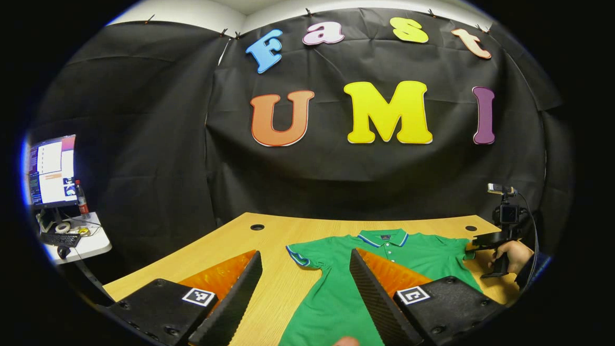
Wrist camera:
**If I'm looking through this camera, how far away is pixel (368,67) in m?**
0.531 m

**If I'm looking through this camera, how far away is pixel (377,117) in m?**
0.559 m

**If I'm looking through this camera, how far away is pixel (349,214) in m?**
0.645 m

**If I'm looking through this camera, how far away is pixel (325,189) in m?**
0.652 m

**If I'm looking through this camera, how far away is pixel (375,211) in m?**
0.616 m

